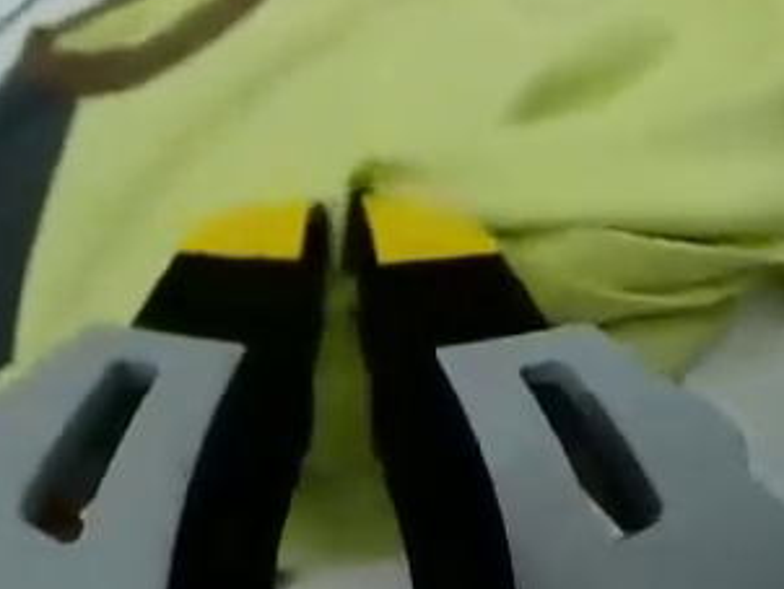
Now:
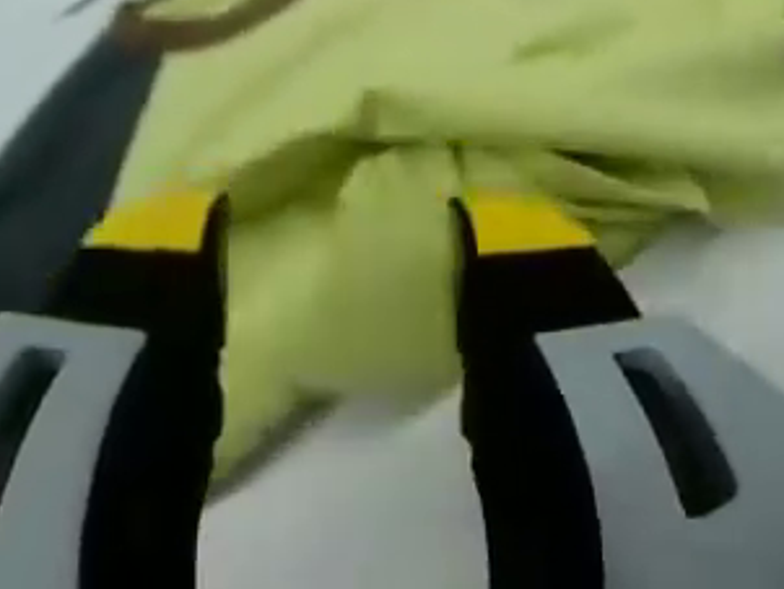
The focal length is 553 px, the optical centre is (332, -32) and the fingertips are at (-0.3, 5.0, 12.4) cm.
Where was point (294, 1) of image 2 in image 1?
[236, 22]
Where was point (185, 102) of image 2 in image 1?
[104, 161]
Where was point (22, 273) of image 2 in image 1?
out of view
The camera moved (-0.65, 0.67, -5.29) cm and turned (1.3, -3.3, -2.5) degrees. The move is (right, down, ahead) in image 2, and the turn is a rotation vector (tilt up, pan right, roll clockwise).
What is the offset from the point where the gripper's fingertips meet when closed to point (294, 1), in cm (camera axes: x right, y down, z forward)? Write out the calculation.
In image 1: (236, 22)
Lens distortion: small
Without the rotation = (236, 22) rotated by (-1.3, 3.3, 2.5) degrees = (266, 31)
Shift in y = 31 − 1 = 30 px
Pixels from centre = 31 − (-32) = 63 px
Depth = (focal length × move down − pixels from centre × move ahead) / shift = (553 × 0.67 − 63 × (-5.29)) / 30 = (370.51 − (-333.27)) / 30 = 703.78 / 30 = 23.5 cm
Right of the camera = (x − centre x) × depth / focal length = (294 − 332) × 23.5 / 553 = -1.6 cm
Down from the camera = (y − centre y) × depth / focal length = (1 − (-32)) × 23.5 / 553 = 1.4 cm
From the fingertips = (right, down, depth) − fingertips = (-1.6, 1.4, 23.5) − (-0.3, 5.0, 12.4) = (-1.3, -3.6, 11.1) cm
Would the fingertips close on that exact spot? no
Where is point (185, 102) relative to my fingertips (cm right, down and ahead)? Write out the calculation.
In image 1: (104, 161)
Lens distortion: too large to triangulate
Estimated depth ≈ 21.0 cm
Right of the camera ≈ -5.8 cm
Down from the camera ≈ 5.3 cm
From the fingertips = (right, down, depth) − fingertips = (-5.8, 5.3, 21.0) − (-0.3, 5.0, 12.4) = (-5.5, 0.3, 8.6) cm
Would the fingertips close on that exact spot? no
